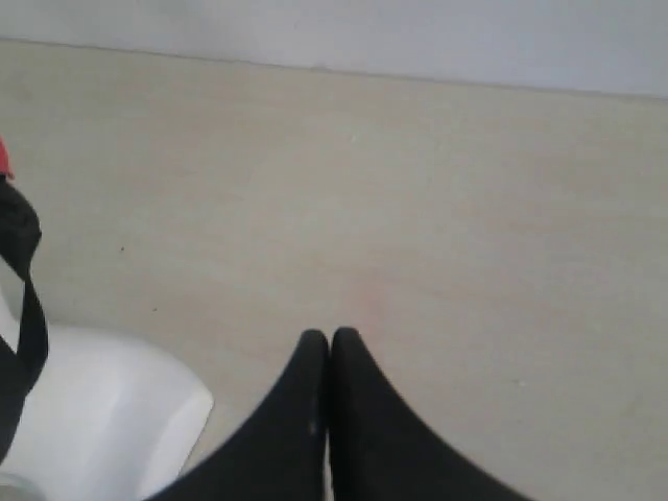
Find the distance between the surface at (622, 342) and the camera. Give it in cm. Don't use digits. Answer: forty-one centimetres
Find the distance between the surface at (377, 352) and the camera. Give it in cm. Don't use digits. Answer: forty-five centimetres
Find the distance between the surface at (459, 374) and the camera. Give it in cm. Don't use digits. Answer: forty-three centimetres
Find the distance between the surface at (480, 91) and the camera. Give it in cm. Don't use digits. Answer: fifty-six centimetres
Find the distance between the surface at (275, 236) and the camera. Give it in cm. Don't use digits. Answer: fifty-three centimetres
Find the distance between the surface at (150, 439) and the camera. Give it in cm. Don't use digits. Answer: thirty-nine centimetres
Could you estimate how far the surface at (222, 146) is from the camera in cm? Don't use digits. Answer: sixty centimetres
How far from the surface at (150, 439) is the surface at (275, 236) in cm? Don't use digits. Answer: twenty-two centimetres
